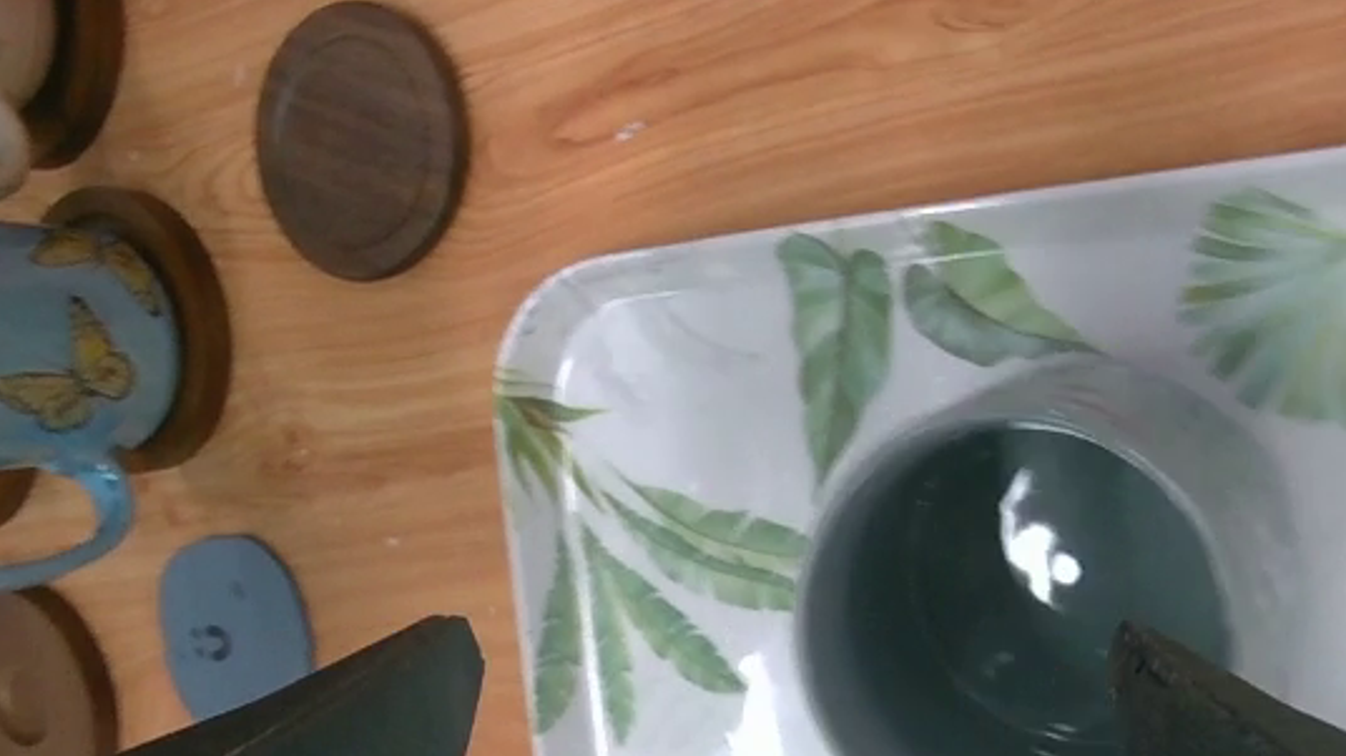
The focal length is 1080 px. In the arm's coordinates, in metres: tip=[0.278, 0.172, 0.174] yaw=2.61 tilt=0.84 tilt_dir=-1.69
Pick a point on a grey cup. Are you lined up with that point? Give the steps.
Grey cup: at (1066, 511)
Spot straight below the gripper: (1015, 526)
Gap right in the image ≈ 0.012 m
Gap up in the image ≈ 0.005 m
Image right, in the arm's axes = (cos(yaw), sin(yaw)) = (cos(2.61), sin(2.61)) = (-0.862, 0.507)
Image up, in the arm's axes = (-sin(yaw), cos(yaw)) = (-0.507, -0.862)
Move = gap right * image right + gap up * image up = 0.012 * (-0.862, 0.507) + 0.005 * (-0.507, -0.862) = (-0.013, 0.002) m
New position = tip + move = (0.278, 0.172) + (-0.013, 0.002) = (0.265, 0.174) m
Length of the move = sqrt((-0.013)^2 + 0.002^2) = 0.013 m
Lined up (within 0.02 m)? 0.013 < 0.02, so yes
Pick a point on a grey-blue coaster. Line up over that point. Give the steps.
Grey-blue coaster: at (232, 596)
Spot straight below the gripper: (1015, 526)
Gap right in the image ≈ -0.315 m
Gap up in the image ≈ -0.047 m
Image right, in the arm's axes = (cos(yaw), sin(yaw)) = (cos(2.61), sin(2.61)) = (-0.862, 0.507)
Image up, in the arm's axes = (-sin(yaw), cos(yaw)) = (-0.507, -0.862)
Move = gap right * image right + gap up * image up = -0.315 * (-0.862, 0.507) + (-0.047) * (-0.507, -0.862) = (0.295, -0.119) m
New position = tip + move = (0.278, 0.172) + (0.295, -0.119) = (0.573, 0.053) m
Length of the move = sqrt(0.295^2 + (-0.119)^2) = 0.318 m
Already lined up (within 0.02 m)? 0.318 >= 0.02, so no
